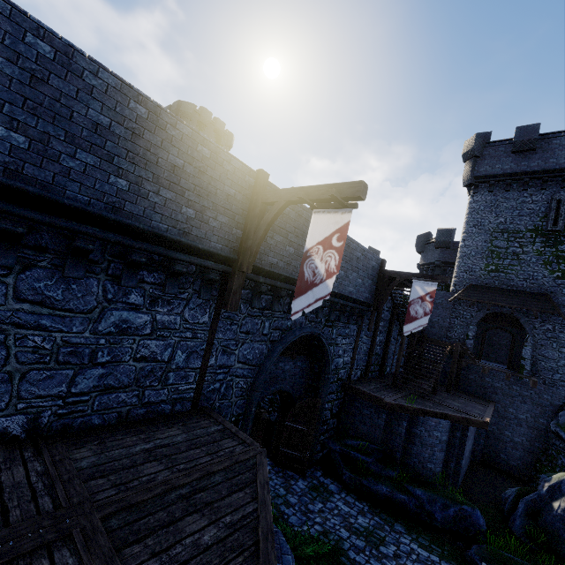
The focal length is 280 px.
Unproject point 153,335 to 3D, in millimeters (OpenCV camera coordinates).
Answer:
(-3144, 1298, 6867)

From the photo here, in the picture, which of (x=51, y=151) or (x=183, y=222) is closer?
(x=51, y=151)

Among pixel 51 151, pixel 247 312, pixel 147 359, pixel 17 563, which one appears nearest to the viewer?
pixel 17 563

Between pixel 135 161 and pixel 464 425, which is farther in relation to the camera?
pixel 464 425

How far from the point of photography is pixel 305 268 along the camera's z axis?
6.90 meters

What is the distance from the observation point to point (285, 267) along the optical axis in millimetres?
9531

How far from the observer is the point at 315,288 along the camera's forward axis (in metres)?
6.62

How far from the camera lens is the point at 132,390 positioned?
263 inches

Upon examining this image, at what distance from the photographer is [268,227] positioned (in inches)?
293

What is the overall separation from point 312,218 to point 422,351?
1661cm

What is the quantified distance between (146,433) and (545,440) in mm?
22961

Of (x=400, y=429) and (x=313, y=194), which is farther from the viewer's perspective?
(x=400, y=429)

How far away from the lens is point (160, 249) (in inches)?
247

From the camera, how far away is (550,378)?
17.8 m

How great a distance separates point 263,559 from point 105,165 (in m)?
6.89

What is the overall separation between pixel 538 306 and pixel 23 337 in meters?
25.1

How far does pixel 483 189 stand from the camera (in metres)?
22.1

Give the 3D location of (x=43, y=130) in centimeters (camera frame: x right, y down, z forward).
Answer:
(-382, -244, 452)

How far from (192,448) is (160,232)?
15.7ft

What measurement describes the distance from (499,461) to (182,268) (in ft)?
77.6

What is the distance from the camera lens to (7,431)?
16.7 ft

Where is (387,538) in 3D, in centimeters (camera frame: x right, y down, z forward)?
(363, 883, 973)

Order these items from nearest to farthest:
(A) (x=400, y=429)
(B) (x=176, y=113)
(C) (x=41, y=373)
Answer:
(C) (x=41, y=373) < (A) (x=400, y=429) < (B) (x=176, y=113)
